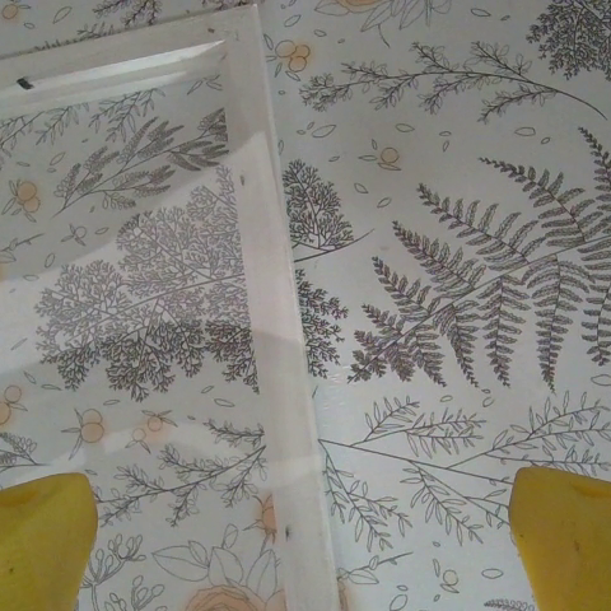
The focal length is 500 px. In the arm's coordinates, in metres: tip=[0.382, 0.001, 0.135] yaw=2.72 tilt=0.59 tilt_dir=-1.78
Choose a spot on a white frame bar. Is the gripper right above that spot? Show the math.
White frame bar: at (211, 43)
Spot straight below the gripper: (338, 428)
Error right in the image: about -0.056 m
Error up in the image: about 0.180 m
Image right, in the arm's axes = (cos(yaw), sin(yaw)) = (cos(2.72), sin(2.72)) = (-0.912, 0.409)
Image up, in the arm's axes = (-sin(yaw), cos(yaw)) = (-0.409, -0.912)
Move = error right * image right + error up * image up = -0.056 * (-0.912, 0.409) + 0.180 * (-0.409, -0.912) = (-0.023, -0.187) m
New position = tip + move = (0.382, 0.001) + (-0.023, -0.187) = (0.359, -0.186) m
Distance to move = sqrt((-0.023)^2 + (-0.187)^2) = 0.188 m
Lined up (within 0.02 m)? 0.188 >= 0.02, so no
